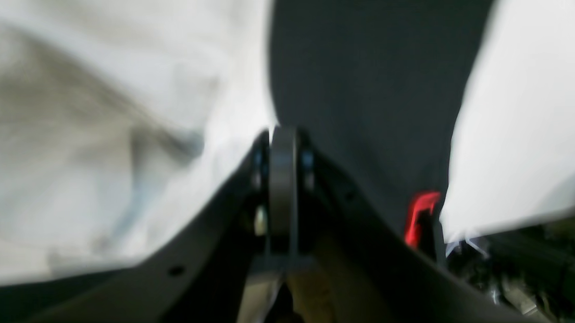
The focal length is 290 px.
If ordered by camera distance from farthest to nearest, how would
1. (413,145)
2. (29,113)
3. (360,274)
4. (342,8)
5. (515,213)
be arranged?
1. (515,213)
2. (413,145)
3. (342,8)
4. (29,113)
5. (360,274)

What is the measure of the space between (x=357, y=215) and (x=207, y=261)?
0.038 m

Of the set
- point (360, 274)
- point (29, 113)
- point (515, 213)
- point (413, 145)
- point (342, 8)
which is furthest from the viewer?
point (515, 213)

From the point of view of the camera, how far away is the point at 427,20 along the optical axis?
0.212 meters

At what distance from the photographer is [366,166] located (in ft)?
0.761

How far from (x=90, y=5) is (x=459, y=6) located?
242 millimetres

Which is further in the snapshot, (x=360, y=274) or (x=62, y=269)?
(x=62, y=269)

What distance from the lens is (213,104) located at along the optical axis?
0.555 ft

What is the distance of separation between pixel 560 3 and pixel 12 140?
1.412 ft

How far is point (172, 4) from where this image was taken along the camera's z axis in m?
0.145

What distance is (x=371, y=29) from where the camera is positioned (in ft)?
0.641

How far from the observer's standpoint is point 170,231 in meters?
0.182

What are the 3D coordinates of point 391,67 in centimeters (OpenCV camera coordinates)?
(7.7, -6.9, 21.2)

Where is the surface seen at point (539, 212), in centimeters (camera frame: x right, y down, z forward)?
(35.4, 7.2, 39.5)

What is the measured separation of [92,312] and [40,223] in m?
0.146

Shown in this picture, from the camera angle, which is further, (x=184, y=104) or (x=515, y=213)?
(x=515, y=213)

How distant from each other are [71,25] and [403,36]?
200 mm

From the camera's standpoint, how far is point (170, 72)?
15.4 cm

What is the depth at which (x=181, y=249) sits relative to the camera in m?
0.063

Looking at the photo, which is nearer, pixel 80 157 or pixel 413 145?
pixel 80 157

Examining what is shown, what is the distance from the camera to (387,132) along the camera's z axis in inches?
9.08

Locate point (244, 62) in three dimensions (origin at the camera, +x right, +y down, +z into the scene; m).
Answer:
(-0.025, -0.058, 0.168)

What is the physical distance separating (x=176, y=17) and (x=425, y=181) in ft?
0.788
